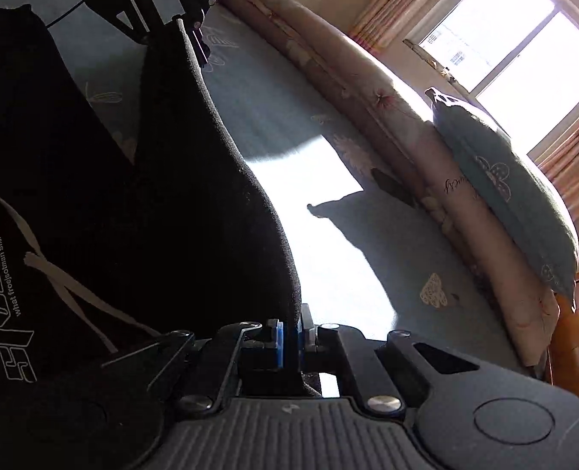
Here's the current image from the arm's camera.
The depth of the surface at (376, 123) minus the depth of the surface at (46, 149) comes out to 0.63 metres.
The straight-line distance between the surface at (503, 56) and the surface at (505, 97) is 0.34 metres.
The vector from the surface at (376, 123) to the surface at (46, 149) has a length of 0.86 metres.
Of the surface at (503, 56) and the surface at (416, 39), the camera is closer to the surface at (503, 56).
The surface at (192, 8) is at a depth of 0.23 metres.
